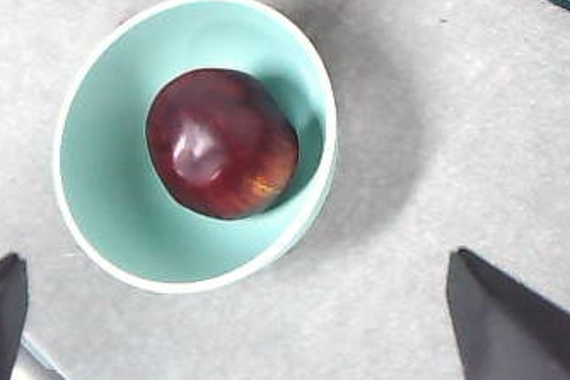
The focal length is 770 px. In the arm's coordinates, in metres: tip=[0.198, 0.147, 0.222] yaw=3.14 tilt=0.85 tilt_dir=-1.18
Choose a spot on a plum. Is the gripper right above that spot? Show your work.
Plum: pixel (221, 142)
Going straight down, the gripper lands at: (442, 358)
Gap right in the picture ≈ -0.063 m
Gap up in the picture ≈ 0.072 m
Picture right, in the arm's axes = (cos(yaw), sin(yaw)) = (cos(3.14), sin(3.14)) = (-1.000, 0.002)
Picture up, in the arm's axes = (-sin(yaw), cos(yaw)) = (-0.002, -1.000)
Move = gap right × picture right + gap up × picture up = -0.063 × (-1.000, 0.002) + 0.072 × (-0.002, -1.000) = (0.063, -0.072) m
Target = tip + move = (0.198, 0.147) + (0.063, -0.072) = (0.261, 0.075) m
Length of the move = √(0.063² + (-0.072)²) = 0.096 m
Lined up (within 0.02 m)? 0.096 ≥ 0.02, so no
